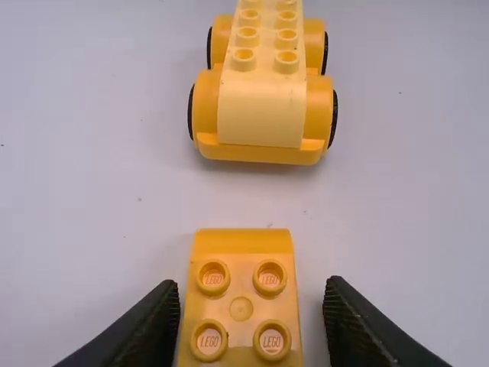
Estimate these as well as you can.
<question>What distance lies between the yellow block at 240,323 and the tips of the gripper, in metres? Digits only.</question>
<answer>0.016</answer>
